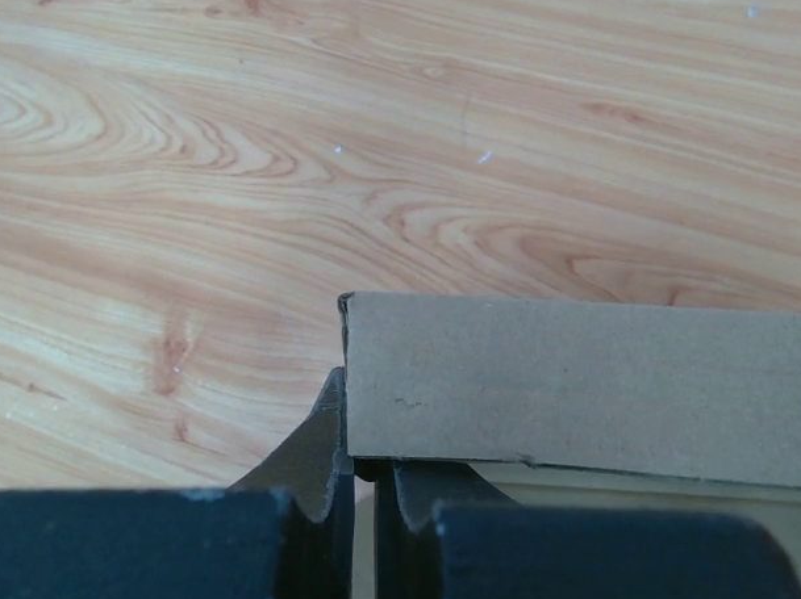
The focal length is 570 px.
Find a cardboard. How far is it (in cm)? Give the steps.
Position in the image: (750, 397)
Edges: (625, 472), (636, 305)
Size in pixels = √((636 - 625)² + (472 - 305)²) = 167 px
Physical size ≈ 2.5 cm
Distance = focal length × physical size / size in pixels = 570 × 2.5 / 167 = 8.5 cm
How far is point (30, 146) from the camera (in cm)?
28.0
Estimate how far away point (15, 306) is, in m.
0.264
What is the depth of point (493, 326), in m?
0.089
